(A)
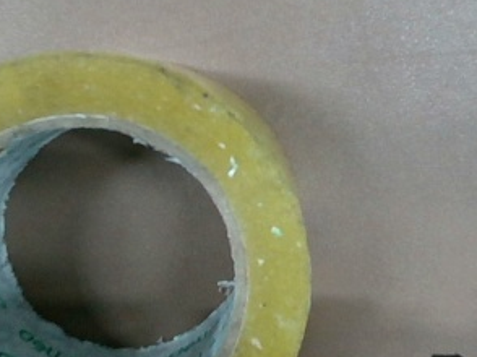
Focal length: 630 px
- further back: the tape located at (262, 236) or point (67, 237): Point (67, 237).
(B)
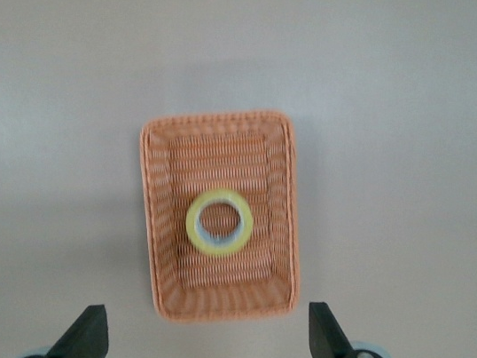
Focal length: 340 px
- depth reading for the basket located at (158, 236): 56.5 centimetres.
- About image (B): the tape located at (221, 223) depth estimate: 61.1 centimetres.
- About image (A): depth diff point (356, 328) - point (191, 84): 5.5 centimetres.
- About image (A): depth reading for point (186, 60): 18.6 centimetres.
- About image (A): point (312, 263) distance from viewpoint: 19.2 centimetres.
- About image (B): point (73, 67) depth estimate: 58.0 centimetres.
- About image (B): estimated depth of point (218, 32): 58.2 centimetres.
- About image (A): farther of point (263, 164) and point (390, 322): Point (390, 322).
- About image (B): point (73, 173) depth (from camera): 59.9 centimetres.
